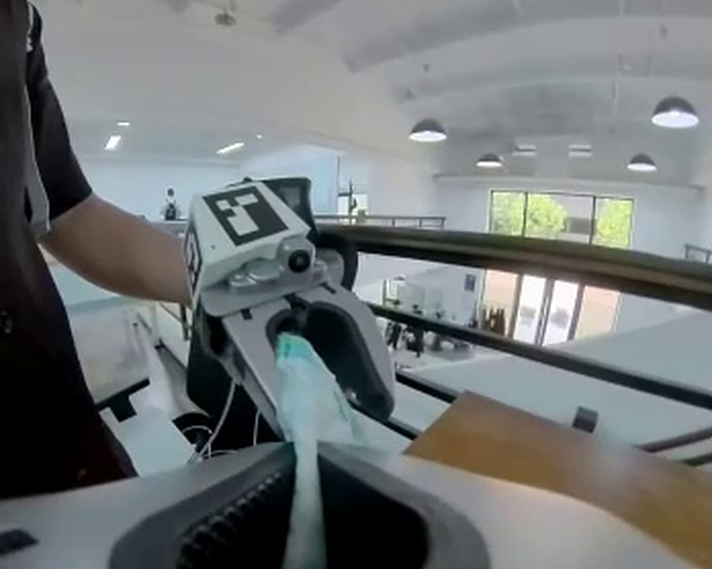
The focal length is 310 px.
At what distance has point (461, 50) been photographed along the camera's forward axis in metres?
3.74

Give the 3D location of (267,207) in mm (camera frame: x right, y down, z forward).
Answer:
(-68, -60, 228)

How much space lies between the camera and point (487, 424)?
18.71 inches

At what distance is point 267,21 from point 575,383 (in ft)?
16.37

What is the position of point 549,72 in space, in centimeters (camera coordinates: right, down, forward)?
(300.0, -313.1, 380.1)

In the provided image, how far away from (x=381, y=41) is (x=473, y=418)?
195.28 inches

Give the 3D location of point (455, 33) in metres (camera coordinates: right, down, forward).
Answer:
(1.429, -3.318, 3.428)

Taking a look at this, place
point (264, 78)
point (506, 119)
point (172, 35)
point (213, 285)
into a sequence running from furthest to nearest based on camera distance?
point (506, 119)
point (264, 78)
point (172, 35)
point (213, 285)

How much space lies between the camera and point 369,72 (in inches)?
179.59

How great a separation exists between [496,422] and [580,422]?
6.044ft

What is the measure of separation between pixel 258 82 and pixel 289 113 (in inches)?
27.16

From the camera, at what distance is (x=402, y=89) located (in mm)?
4996

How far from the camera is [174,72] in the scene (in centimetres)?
313.5

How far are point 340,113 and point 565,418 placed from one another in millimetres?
5190

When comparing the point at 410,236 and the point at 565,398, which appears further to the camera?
the point at 565,398

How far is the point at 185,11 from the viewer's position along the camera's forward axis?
2.54 meters

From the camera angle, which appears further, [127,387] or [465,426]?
[127,387]

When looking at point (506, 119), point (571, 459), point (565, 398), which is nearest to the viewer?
point (571, 459)

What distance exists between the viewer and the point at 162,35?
2.74m

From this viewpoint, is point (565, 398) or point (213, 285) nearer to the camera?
point (213, 285)

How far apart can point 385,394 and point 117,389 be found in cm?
81.4

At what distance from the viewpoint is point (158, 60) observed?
114.66 inches

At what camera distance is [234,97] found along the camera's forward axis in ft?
12.39
